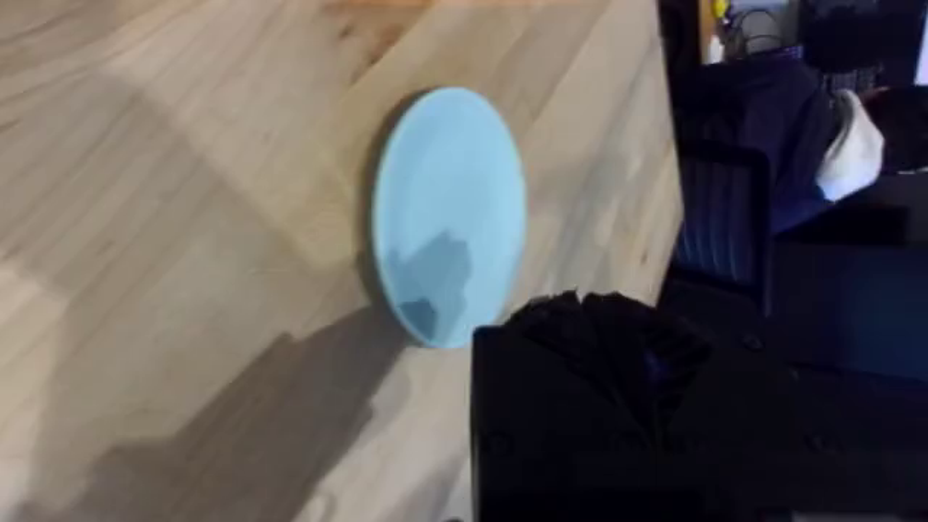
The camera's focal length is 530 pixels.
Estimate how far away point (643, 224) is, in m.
0.505
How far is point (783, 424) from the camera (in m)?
0.125
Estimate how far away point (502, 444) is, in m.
0.126
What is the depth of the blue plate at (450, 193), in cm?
23.0
